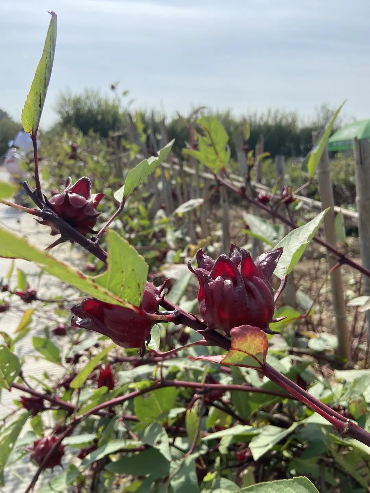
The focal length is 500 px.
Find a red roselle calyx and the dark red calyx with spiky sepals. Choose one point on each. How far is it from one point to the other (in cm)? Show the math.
Red roselle calyx: pixel (236, 289), depth ≈ 25.0 cm
Dark red calyx with spiky sepals: pixel (120, 318), depth ≈ 25.0 cm
Gap across the image ≈ 6.0 cm
Depth gap = 25.0 - 25.0 = 0.0 cm
Distance = √(gap across the image² + depth gap²) = √(6.0² + 0.0²) = 6.0 cm
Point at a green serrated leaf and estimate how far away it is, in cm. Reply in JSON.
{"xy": [40, 81], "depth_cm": 29.0}
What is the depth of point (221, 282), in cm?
25.5
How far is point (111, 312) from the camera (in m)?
0.251
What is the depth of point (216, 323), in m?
0.254
